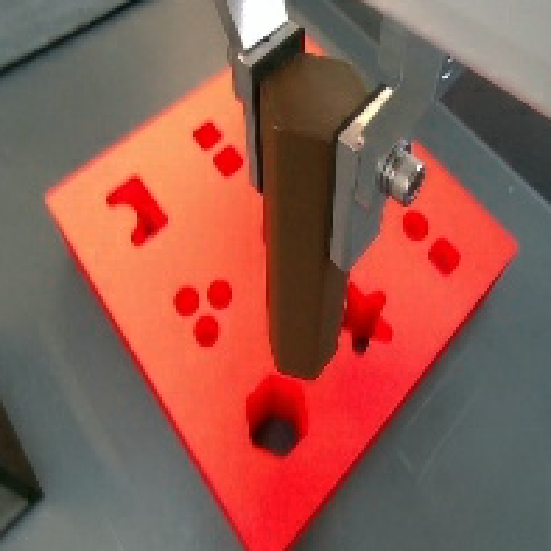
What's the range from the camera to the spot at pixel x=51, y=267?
around 32.8 cm
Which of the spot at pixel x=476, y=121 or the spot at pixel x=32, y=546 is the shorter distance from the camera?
the spot at pixel x=32, y=546
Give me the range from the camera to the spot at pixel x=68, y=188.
around 29.6 cm
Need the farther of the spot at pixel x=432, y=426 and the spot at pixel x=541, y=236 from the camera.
the spot at pixel x=541, y=236
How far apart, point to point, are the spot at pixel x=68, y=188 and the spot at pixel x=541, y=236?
around 36.7 cm
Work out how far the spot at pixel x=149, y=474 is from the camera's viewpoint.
around 27.0 cm
